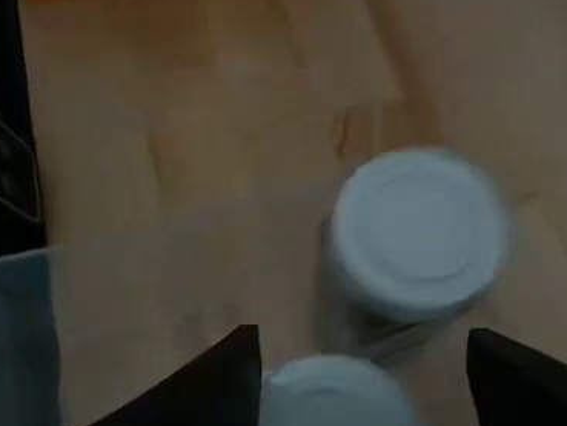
**Question:** How much higher or lower than the tool line is the white-lidded jar at (421, 234), as seen by the wrist camera?
**Answer:** up: 1.7 centimetres

**Question:** The white-lidded jar at (421, 234): still ahead of the fingertips after they advance 1.1 centimetres in the direction they face?
**Answer:** yes

**Question:** Gripper needs to go left or right to reach the white-lidded jar at (421, 234)?
**Answer:** right

